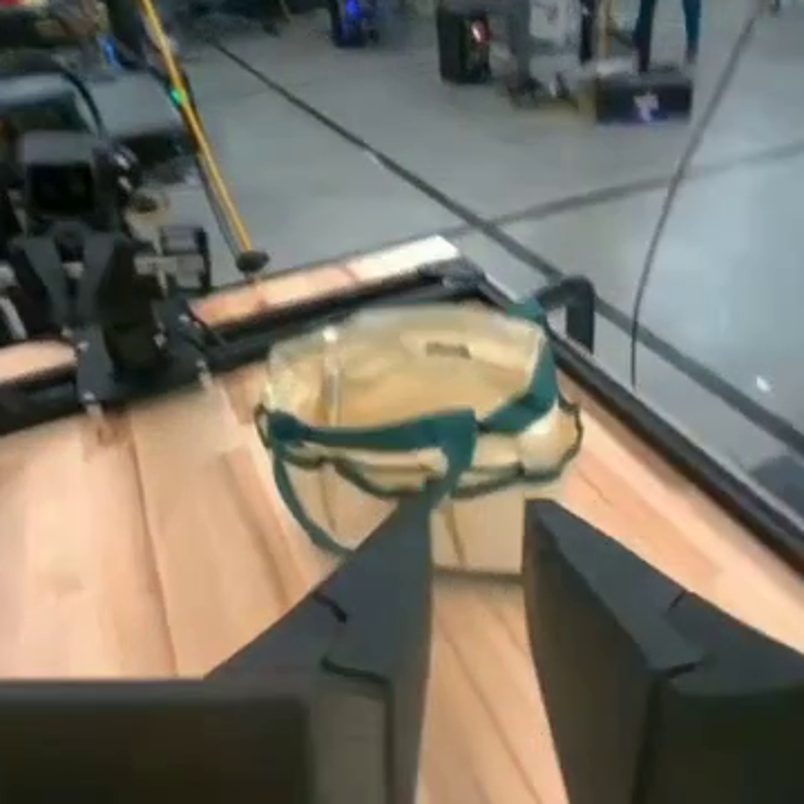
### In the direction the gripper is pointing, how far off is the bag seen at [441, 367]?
The forward offset of the bag seen at [441, 367] from the gripper's fingertips along the approach axis is 398 mm.

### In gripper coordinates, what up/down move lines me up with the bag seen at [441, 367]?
The up/down move of the end effector in its own frame that lines it up with the bag seen at [441, 367] is 100 mm down.

